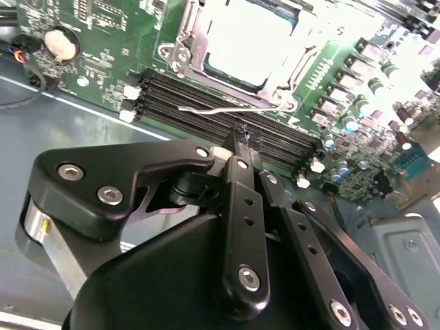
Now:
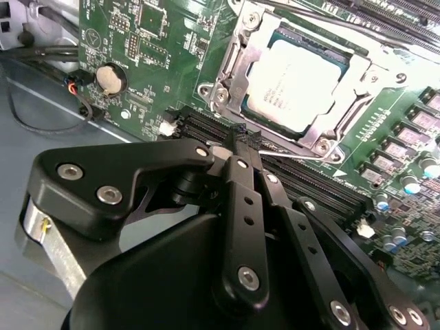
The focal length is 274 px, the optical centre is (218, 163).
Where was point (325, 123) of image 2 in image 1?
[280, 75]
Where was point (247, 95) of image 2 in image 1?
[208, 53]
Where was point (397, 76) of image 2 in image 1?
[338, 29]
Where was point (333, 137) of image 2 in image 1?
[287, 88]
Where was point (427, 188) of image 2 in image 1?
[363, 125]
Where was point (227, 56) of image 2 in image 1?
[187, 14]
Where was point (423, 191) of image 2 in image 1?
[360, 128]
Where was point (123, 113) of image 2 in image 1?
[79, 81]
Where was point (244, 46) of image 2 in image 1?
[202, 4]
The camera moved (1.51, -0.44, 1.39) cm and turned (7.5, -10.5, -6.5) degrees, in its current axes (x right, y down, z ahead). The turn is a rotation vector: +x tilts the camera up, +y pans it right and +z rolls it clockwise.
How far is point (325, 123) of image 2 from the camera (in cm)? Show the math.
Same point in image 1: (280, 75)
Lens distortion: small
With the camera's turn undone = (280, 75) rotated by (-7.5, 10.5, 6.5) degrees = (341, 120)
Shift in x = 341 - 325 = 16 px
Pixels from centre = 341 - 218 = 123 px
Depth = (focal length · move right - pixels from centre · move ahead) / shift = (274 · 1.51 - 123 · 1.39) / 16 = (413.74 - 170.97) / 16 = 242.77 / 16 = 15.2 cm
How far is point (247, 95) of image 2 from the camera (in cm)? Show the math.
Same point in image 1: (208, 53)
Lens distortion: small
With the camera's turn undone = (208, 53) rotated by (-7.5, 10.5, 6.5) degrees = (268, 94)
Shift in x = 268 - 247 = 21 px
Pixels from centre = 268 - 218 = 50 px
Depth = (focal length · move right - pixels from centre · move ahead) / shift = (274 · 1.51 - 50 · 1.39) / 21 = (413.74 - 69.5) / 21 = 344.24 / 21 = 16.4 cm
